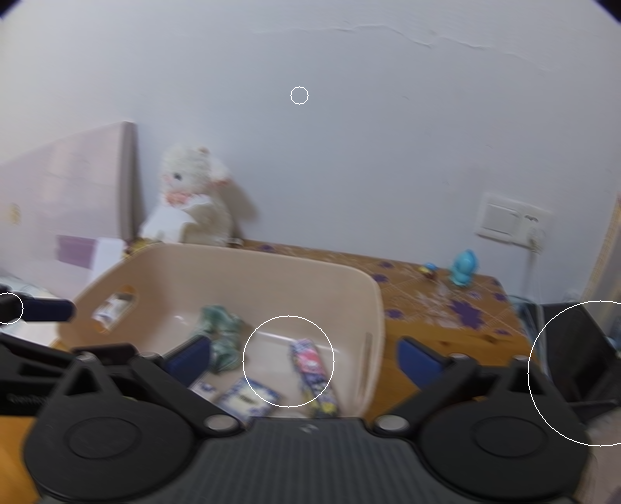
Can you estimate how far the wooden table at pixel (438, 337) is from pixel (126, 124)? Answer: My estimate is 77.6 cm.
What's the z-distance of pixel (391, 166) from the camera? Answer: About 49.6 cm.
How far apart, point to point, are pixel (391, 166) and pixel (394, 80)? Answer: ~16.3 cm
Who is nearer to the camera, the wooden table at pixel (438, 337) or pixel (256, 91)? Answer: The wooden table at pixel (438, 337).
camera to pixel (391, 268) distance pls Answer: Looks like 55.5 cm.
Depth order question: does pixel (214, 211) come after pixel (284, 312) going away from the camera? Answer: Yes.
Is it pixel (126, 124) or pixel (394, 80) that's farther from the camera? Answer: Looks like pixel (126, 124).
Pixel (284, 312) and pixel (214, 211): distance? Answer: Somewhere around 27.5 cm.
